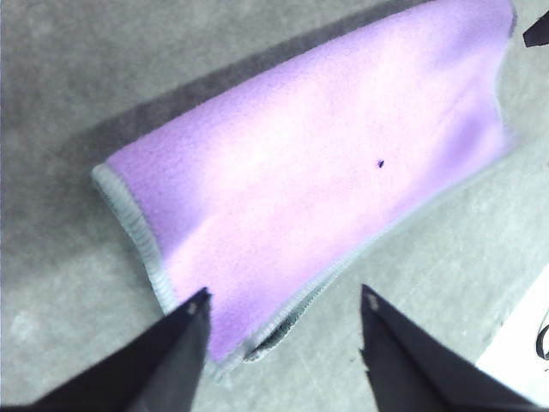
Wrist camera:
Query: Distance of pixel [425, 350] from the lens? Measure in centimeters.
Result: 9 centimeters
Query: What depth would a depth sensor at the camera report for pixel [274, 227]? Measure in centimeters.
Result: 18 centimeters
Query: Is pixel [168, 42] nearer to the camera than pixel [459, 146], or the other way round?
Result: pixel [168, 42]
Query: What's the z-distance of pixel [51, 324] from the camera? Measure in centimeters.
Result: 14 centimeters
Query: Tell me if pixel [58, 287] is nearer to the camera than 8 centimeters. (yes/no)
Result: no
